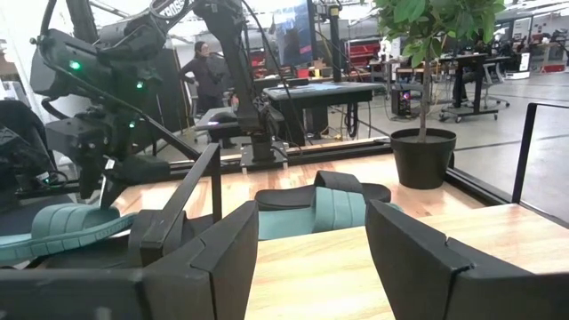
### To drop the teal slide near column 72, row 225 out of the shot soonest, which way should the camera pan, left or right?
Right.

### Starting your eye at the teal slide near column 72, row 225 in the image and moving it to the black slide near column 295, row 198, does your gaze move left or right?
Right.

